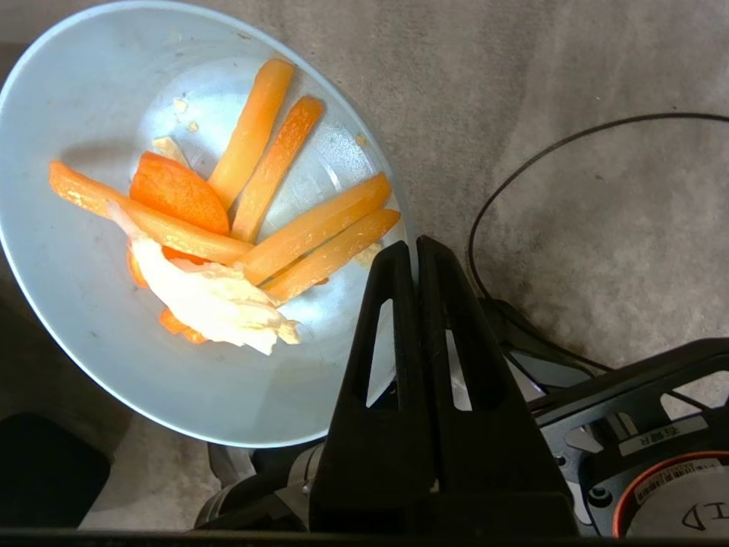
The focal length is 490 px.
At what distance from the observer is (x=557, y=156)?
66.9 centimetres

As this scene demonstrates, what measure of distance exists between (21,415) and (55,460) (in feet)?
0.481

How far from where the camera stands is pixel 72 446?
1.027m

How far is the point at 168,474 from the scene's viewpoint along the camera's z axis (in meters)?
1.053

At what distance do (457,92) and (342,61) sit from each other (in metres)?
0.166

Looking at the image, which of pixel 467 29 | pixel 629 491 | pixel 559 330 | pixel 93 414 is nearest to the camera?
pixel 629 491

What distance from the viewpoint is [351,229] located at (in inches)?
5.60

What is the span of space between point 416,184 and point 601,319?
1.160 ft

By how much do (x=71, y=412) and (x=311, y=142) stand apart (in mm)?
1127

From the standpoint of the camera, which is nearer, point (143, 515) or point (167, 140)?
point (167, 140)

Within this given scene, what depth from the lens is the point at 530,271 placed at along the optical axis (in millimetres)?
737

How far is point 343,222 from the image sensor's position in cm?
14.2

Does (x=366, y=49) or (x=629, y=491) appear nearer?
(x=629, y=491)

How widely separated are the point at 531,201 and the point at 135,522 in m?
1.114

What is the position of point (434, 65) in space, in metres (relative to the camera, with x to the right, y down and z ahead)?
(0.095, -0.281, 0.658)

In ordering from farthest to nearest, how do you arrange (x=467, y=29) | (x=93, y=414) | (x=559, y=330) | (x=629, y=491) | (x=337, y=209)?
(x=93, y=414), (x=559, y=330), (x=467, y=29), (x=629, y=491), (x=337, y=209)

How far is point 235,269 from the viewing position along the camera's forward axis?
0.148 metres

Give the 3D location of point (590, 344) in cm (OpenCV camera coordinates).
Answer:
(35.9, 11.3, 76.5)

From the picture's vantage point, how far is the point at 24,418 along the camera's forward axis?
3.391 feet

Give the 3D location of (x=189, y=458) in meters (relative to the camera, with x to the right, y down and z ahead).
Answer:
(-0.366, 0.387, 1.022)

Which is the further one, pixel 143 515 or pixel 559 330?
pixel 143 515

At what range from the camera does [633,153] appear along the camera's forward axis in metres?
0.649

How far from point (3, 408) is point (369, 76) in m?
1.056
